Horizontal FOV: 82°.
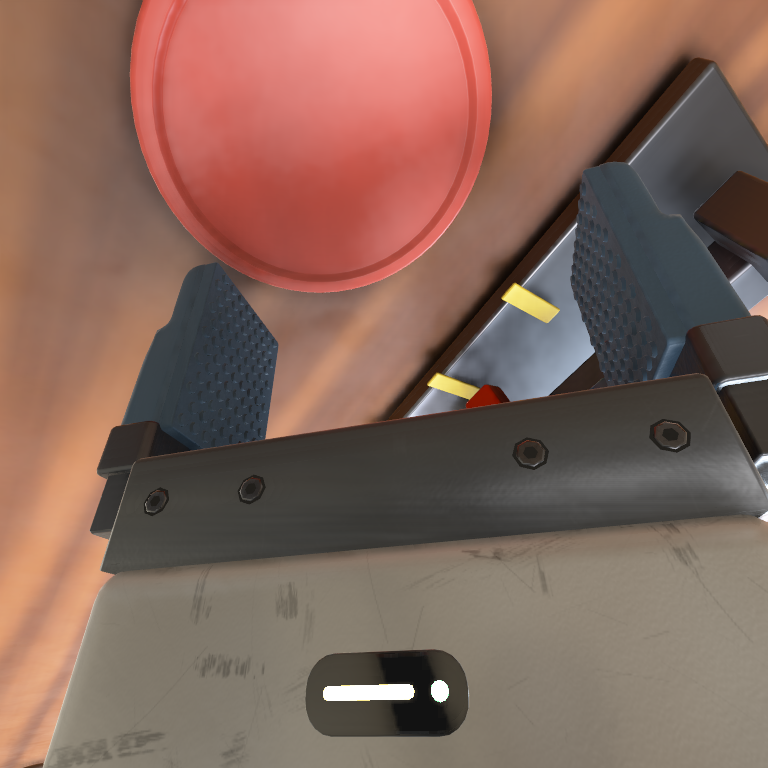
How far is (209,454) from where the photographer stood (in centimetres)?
7.7

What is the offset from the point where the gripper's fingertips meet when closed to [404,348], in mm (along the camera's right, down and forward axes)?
(5, 16, 77)

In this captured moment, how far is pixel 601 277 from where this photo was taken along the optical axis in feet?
0.335

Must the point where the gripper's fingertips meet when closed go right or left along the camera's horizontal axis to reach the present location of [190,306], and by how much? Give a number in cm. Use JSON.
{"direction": "left", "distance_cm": 5.4}

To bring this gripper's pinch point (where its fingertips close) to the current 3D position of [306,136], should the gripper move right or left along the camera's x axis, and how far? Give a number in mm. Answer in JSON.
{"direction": "left", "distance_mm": 27}

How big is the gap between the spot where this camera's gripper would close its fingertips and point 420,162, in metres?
0.040

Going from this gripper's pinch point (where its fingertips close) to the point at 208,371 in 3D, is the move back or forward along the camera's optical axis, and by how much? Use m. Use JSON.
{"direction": "back", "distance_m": 0.019}

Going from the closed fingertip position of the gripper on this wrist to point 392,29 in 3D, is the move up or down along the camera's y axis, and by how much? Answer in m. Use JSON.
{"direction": "up", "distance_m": 0.059}

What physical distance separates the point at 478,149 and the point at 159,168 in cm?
9.4

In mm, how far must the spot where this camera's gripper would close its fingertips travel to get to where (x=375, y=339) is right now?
70

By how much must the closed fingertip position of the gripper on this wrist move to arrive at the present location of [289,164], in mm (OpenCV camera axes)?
(-33, -33, 3)

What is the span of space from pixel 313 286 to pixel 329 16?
0.246 feet

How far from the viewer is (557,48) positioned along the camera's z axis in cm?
13.5

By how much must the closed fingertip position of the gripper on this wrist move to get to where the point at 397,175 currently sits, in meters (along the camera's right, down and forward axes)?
(-0.001, -0.034, 0.013)

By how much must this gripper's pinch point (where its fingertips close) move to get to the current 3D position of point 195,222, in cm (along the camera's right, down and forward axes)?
(-6.2, -1.7, 0.6)

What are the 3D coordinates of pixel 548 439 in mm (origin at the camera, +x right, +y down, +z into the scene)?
(23, 8, 62)

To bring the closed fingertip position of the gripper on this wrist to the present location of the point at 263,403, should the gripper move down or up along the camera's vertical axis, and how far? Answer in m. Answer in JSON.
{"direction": "down", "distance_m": 0.038}

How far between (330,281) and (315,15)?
0.073 metres

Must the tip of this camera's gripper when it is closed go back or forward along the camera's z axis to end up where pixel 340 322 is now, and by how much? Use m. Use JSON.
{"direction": "forward", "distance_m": 0.058}

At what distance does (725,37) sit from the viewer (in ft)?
0.474
